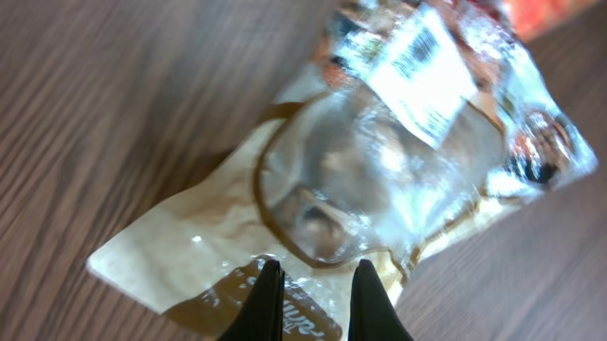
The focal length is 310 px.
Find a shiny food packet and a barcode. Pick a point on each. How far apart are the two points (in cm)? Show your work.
Shiny food packet: pixel (415, 136), depth ~ 14.3 cm
Barcode: pixel (418, 55), depth ~ 13.0 cm
Offset across the image ~ 3.3 cm
Depth offset = 14.3 - 13.0 = 1.3 cm
Total distance = sqrt(offset across the image**2 + depth offset**2) = sqrt(3.3**2 + 1.3**2) = 3.5 cm
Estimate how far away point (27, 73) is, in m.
0.147
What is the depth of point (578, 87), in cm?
18.2
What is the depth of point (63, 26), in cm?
14.4
